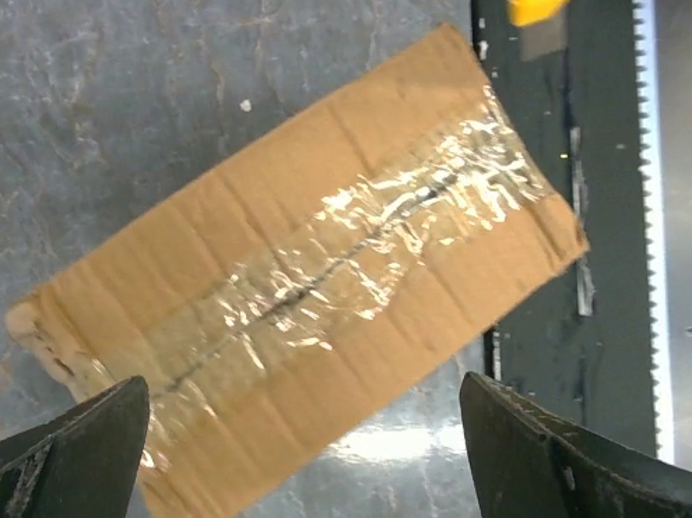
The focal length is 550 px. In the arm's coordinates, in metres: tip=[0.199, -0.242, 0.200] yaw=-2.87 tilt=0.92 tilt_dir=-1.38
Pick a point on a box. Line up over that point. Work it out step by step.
Box: at (291, 291)
Going straight down, the gripper lands at: (291, 376)
Error right in the image ~ 0.000 m
Error up in the image ~ 0.032 m
Image right, in the arm's axes = (cos(yaw), sin(yaw)) = (cos(-2.87), sin(-2.87)) = (-0.963, -0.268)
Image up, in the arm's axes = (-sin(yaw), cos(yaw)) = (0.268, -0.963)
Move = error right * image right + error up * image up = 0.000 * (-0.963, -0.268) + 0.032 * (0.268, -0.963) = (0.009, -0.031) m
New position = tip + move = (0.199, -0.242) + (0.009, -0.031) = (0.208, -0.273) m
Distance to move = sqrt(0.009**2 + (-0.031)**2) = 0.032 m
Lined up before the move (within 0.02 m)? 0.032 >= 0.02, so no
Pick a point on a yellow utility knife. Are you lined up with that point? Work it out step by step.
Yellow utility knife: at (536, 6)
Going straight down, the gripper lands at: (291, 376)
Error right in the image ~ 0.175 m
Error up in the image ~ 0.238 m
Image right, in the arm's axes = (cos(yaw), sin(yaw)) = (cos(-2.87), sin(-2.87)) = (-0.963, -0.268)
Image up, in the arm's axes = (-sin(yaw), cos(yaw)) = (0.268, -0.963)
Move = error right * image right + error up * image up = 0.175 * (-0.963, -0.268) + 0.238 * (0.268, -0.963) = (-0.105, -0.276) m
New position = tip + move = (0.199, -0.242) + (-0.105, -0.276) = (0.094, -0.518) m
Distance to move = sqrt((-0.105)**2 + (-0.276)**2) = 0.295 m
Lined up (within 0.02 m)? 0.295 >= 0.02, so no
